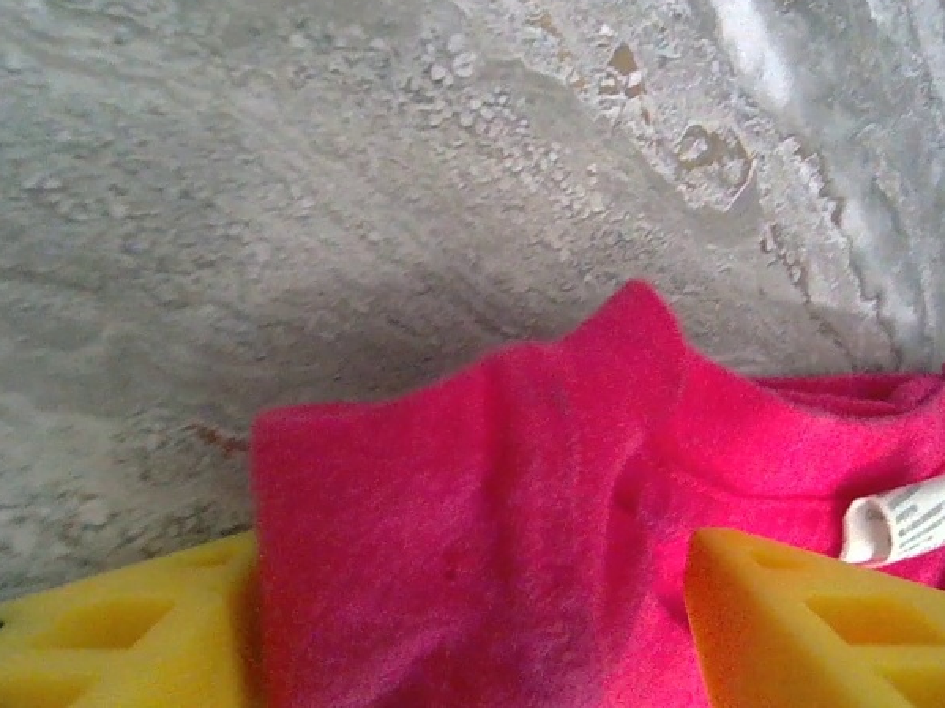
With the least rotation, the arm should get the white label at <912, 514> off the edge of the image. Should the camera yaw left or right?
left

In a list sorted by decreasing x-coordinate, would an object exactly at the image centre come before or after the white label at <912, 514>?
after

